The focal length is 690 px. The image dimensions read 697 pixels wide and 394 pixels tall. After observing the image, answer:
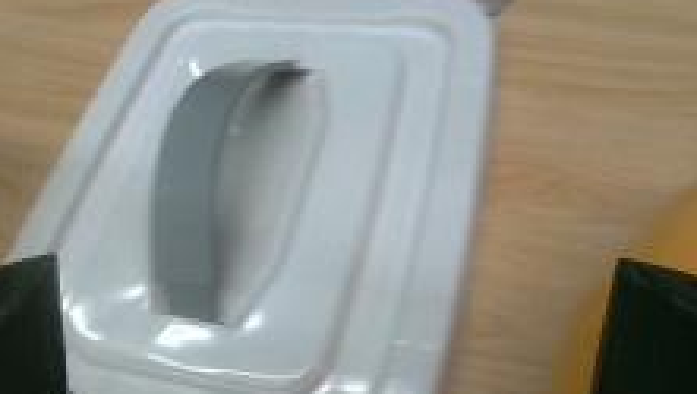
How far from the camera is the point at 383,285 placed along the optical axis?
0.241m

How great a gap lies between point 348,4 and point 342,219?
12.0 centimetres

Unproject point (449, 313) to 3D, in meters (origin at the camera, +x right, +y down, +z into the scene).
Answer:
(0.032, 0.039, 0.228)

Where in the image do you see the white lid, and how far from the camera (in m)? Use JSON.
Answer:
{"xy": [288, 247], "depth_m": 0.248}

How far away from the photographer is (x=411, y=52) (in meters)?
0.306

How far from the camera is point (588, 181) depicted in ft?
0.873

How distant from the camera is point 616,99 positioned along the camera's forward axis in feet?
0.948

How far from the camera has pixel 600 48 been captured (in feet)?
1.009

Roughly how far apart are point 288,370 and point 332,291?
32mm

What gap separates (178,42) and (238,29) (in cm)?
3.0

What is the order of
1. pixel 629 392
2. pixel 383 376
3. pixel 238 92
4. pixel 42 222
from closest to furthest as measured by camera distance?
pixel 629 392 → pixel 383 376 → pixel 238 92 → pixel 42 222

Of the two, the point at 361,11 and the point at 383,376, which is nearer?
the point at 383,376

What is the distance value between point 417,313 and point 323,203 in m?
0.057

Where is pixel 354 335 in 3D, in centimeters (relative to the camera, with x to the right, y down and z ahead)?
(0.2, 4.8, 23.3)

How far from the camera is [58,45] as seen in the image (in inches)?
13.62

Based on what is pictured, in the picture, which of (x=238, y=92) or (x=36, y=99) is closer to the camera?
(x=238, y=92)

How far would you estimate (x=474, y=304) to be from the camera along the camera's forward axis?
23.9 centimetres

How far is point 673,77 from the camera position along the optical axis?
0.964ft
